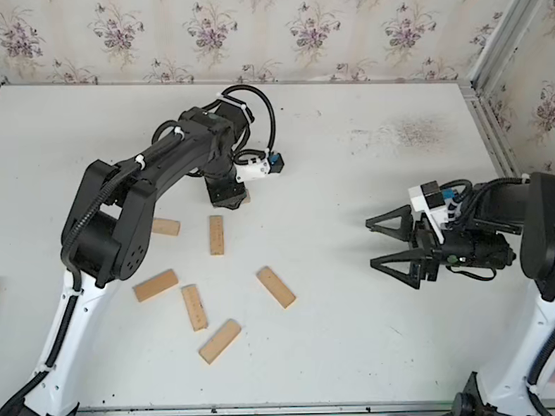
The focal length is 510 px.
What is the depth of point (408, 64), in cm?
125.0
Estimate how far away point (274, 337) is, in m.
0.860
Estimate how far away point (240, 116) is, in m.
0.878
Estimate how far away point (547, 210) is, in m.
0.570
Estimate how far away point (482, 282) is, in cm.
78.1
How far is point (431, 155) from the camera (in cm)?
111.4
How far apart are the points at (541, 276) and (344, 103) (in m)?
0.706
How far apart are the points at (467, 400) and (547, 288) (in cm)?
22.0
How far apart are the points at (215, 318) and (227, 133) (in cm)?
32.6
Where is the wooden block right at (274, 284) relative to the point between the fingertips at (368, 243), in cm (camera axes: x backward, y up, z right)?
-6.8, -8.7, -14.8
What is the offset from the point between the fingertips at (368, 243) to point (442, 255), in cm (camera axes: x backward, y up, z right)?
6.0, -0.7, 9.6
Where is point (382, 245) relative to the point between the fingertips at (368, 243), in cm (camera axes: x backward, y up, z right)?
-12.2, -3.0, 6.1
